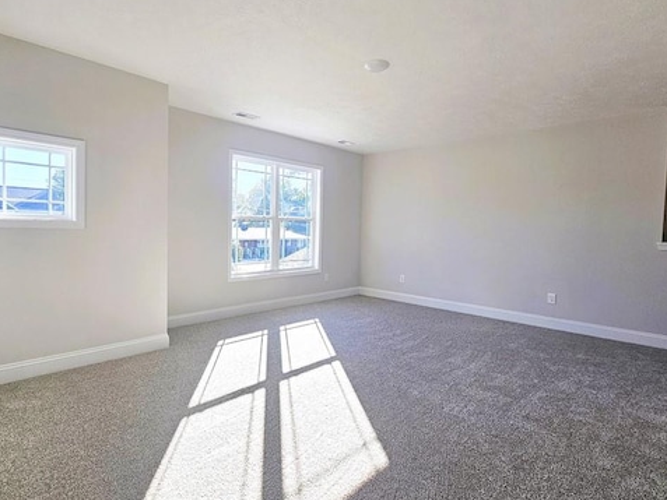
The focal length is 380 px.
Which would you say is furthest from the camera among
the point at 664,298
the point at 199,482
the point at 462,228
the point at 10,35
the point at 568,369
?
the point at 462,228

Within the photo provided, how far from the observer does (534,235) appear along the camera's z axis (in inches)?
199

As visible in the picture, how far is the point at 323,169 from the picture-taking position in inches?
238

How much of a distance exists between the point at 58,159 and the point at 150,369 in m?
1.85

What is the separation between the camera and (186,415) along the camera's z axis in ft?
7.64

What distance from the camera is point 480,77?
327 centimetres

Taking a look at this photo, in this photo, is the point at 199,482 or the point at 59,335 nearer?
the point at 199,482

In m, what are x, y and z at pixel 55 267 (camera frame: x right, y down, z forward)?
(-2.20, 0.14, 2.85)

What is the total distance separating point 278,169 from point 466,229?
2.81 m

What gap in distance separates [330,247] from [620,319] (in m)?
3.75

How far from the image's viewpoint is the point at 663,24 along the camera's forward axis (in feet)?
8.01

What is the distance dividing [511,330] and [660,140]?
253 cm

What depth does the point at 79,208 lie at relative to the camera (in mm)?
2947

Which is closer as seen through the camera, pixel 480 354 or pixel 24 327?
pixel 24 327

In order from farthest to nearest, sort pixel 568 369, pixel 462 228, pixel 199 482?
pixel 462 228 > pixel 568 369 > pixel 199 482

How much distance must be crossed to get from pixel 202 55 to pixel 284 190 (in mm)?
2816

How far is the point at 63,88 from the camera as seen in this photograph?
2819 mm

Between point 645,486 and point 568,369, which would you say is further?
point 568,369

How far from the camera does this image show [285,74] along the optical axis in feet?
10.5

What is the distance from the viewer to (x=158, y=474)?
1.77m

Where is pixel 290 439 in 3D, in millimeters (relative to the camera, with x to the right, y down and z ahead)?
(-251, 1054, 2149)

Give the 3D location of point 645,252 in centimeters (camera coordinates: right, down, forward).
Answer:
(332, 1, 438)

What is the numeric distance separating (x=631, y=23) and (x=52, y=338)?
14.9 ft
